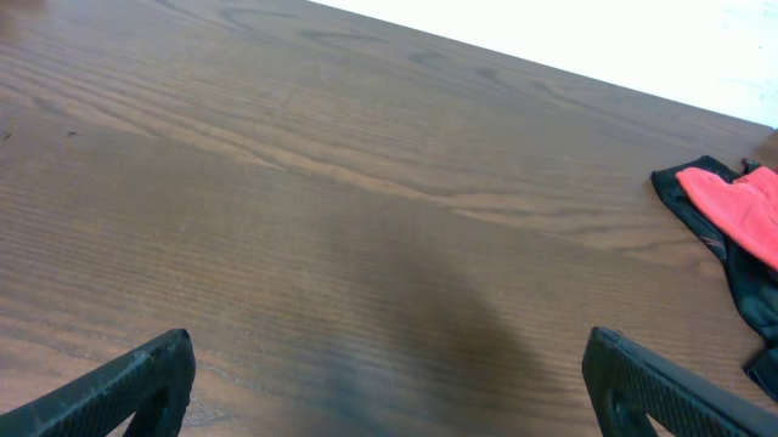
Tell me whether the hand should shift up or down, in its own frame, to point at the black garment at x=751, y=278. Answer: In the gripper's own frame, the vertical direction toward the black garment at x=751, y=278 is down.
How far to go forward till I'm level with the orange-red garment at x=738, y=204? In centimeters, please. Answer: To be level with the orange-red garment at x=738, y=204, the gripper must still advance 28.1 centimeters.
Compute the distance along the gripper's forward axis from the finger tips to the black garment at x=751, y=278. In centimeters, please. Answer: The black garment at x=751, y=278 lies ahead of the gripper tips, along the gripper axis, by 21.2 centimeters.
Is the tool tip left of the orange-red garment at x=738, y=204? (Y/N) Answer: Y
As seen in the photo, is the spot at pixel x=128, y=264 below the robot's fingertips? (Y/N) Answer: N.
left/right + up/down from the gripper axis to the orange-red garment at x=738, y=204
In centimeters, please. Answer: The alignment correction needed for the orange-red garment at x=738, y=204 in the gripper's frame is 34.1 centimeters right and 7.6 centimeters down.
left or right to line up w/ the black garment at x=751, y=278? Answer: For alignment with the black garment at x=751, y=278, the direction of travel is right.
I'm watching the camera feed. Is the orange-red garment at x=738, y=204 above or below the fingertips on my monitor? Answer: In the image, the orange-red garment at x=738, y=204 is above the fingertips.
